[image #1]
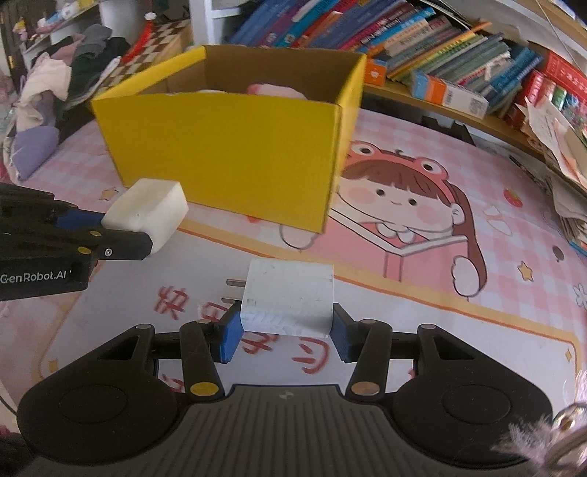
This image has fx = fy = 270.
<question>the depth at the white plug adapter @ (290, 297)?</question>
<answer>13.3 cm</answer>
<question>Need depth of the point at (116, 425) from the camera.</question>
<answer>3.9 cm</answer>
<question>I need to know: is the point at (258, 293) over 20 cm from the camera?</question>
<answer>no</answer>
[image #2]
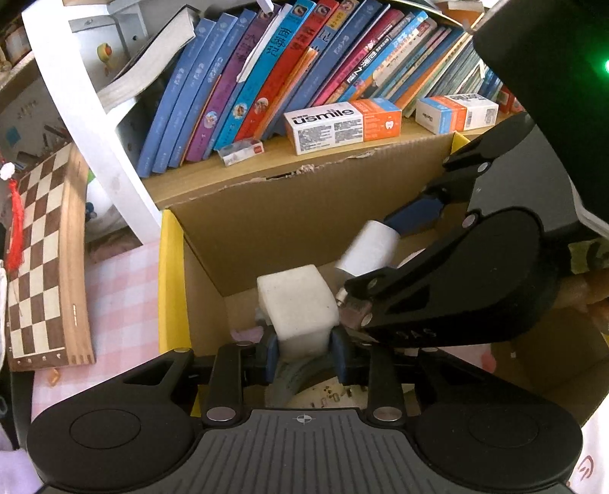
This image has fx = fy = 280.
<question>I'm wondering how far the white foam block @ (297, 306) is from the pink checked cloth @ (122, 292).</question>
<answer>25.4 cm</answer>
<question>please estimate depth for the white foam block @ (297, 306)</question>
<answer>14.6 cm</answer>
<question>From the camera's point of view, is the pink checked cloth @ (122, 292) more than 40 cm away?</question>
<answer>no</answer>
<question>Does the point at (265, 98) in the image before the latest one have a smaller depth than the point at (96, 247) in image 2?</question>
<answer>yes</answer>
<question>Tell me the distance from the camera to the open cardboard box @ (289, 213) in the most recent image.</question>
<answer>20.9 cm</answer>
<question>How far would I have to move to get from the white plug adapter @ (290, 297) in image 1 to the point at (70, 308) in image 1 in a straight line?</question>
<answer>20.2 cm</answer>
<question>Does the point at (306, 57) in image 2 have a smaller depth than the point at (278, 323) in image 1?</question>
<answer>no</answer>
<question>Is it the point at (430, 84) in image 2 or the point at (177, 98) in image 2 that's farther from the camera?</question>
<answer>the point at (430, 84) in image 2</answer>
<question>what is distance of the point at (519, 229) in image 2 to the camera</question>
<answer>7.2 cm</answer>
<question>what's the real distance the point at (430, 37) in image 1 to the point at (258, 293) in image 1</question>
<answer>52.2 cm</answer>
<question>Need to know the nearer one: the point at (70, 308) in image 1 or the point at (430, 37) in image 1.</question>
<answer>the point at (70, 308) in image 1</answer>
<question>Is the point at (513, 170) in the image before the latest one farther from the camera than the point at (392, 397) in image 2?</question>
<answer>yes</answer>
